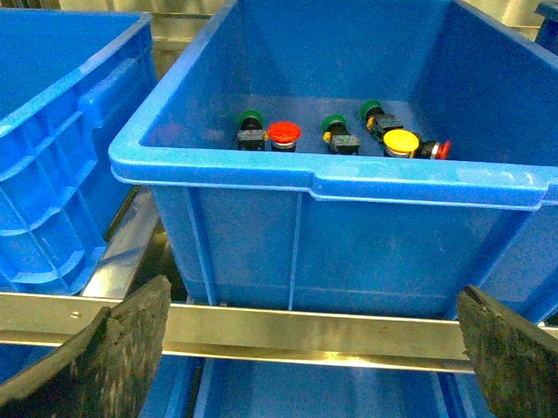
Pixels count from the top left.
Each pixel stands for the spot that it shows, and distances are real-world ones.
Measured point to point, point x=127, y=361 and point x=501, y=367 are 0.088 m apart.
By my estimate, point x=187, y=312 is 0.282 m from the camera.
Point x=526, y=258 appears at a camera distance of 0.231 m.
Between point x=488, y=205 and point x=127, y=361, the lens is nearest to point x=127, y=361.
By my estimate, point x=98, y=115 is 0.310 m from the camera.
